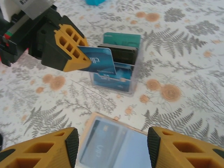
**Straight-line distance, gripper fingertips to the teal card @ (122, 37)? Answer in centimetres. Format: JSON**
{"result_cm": 26.2}

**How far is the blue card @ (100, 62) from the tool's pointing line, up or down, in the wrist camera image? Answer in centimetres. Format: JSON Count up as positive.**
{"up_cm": 1.0}

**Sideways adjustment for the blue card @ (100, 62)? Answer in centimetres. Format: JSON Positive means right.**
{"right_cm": -1.9}

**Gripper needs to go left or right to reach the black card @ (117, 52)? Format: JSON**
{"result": "right"}

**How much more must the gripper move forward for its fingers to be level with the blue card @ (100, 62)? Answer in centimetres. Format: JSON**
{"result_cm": 12.7}

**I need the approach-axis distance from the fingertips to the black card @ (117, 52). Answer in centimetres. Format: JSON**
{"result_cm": 23.5}

